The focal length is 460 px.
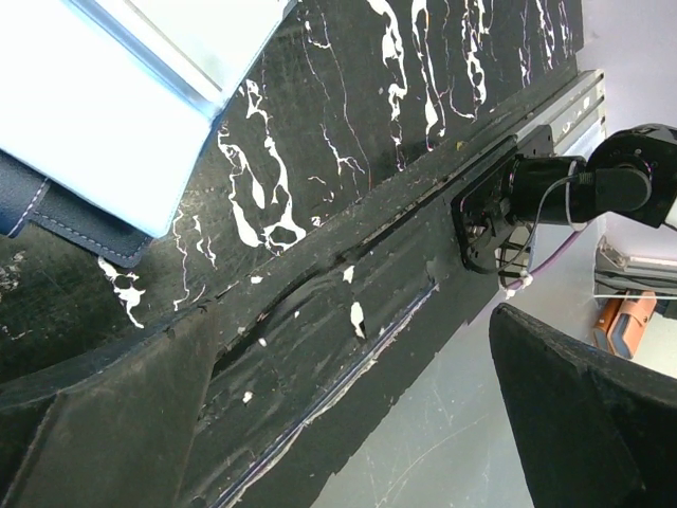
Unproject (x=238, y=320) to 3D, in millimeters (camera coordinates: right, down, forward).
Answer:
(-52, 34, 241)

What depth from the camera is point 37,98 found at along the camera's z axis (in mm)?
151

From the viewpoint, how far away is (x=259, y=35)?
209mm

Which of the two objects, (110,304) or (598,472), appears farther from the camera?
(110,304)

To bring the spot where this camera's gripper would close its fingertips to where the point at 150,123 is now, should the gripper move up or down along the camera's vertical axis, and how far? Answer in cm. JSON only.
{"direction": "up", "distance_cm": 7.0}

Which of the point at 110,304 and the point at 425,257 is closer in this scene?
the point at 110,304

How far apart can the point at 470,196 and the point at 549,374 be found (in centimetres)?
29.1

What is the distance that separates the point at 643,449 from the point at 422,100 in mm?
297

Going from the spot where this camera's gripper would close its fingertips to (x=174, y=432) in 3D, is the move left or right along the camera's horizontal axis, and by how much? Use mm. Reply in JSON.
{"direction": "left", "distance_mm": 46}

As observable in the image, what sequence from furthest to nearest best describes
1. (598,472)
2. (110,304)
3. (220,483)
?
1. (220,483)
2. (110,304)
3. (598,472)

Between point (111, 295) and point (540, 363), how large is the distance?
166mm

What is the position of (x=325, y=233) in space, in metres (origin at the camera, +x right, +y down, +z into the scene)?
(-0.008, -0.012, 0.277)

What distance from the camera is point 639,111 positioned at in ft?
1.911

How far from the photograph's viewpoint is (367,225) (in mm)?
304

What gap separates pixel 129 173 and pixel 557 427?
16.0 centimetres

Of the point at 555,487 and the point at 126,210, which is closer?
the point at 555,487

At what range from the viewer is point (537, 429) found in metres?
0.108

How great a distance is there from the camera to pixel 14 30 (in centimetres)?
14.9

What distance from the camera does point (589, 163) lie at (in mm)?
357

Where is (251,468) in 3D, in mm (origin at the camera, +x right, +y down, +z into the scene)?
(-48, 118, 253)

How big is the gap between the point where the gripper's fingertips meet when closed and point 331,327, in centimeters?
14.3

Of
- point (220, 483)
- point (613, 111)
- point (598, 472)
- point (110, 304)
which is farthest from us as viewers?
point (613, 111)

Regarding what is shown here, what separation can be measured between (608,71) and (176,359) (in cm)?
66.6

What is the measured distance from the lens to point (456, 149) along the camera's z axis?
1.208 ft

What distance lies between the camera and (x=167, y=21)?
18.3 cm

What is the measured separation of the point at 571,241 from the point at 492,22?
281mm

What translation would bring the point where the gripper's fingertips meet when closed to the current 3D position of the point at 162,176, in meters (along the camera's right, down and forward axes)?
(-0.073, -0.049, 0.033)
